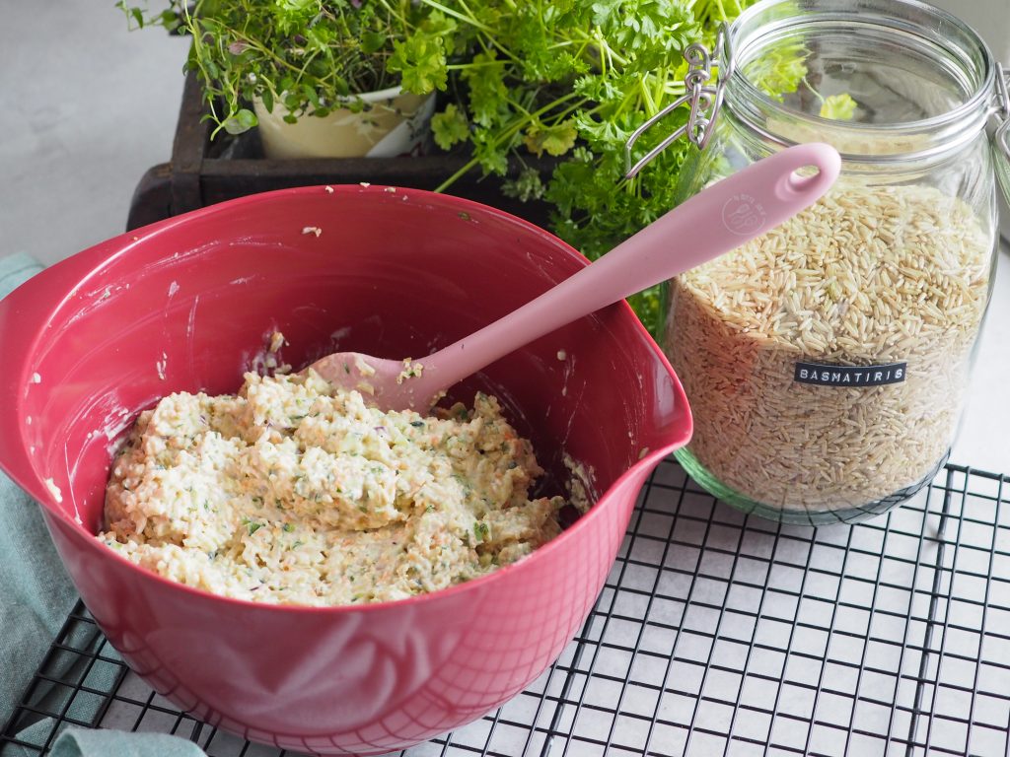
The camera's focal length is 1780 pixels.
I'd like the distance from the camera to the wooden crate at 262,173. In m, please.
0.856 m

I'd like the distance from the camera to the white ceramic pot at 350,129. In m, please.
0.868 m

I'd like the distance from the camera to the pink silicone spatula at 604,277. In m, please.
0.680 m

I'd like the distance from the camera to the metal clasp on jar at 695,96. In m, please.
0.697 m

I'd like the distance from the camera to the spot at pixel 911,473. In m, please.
0.731 m

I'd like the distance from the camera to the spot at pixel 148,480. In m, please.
0.694 m

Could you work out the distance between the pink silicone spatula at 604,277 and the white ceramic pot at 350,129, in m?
0.234 m

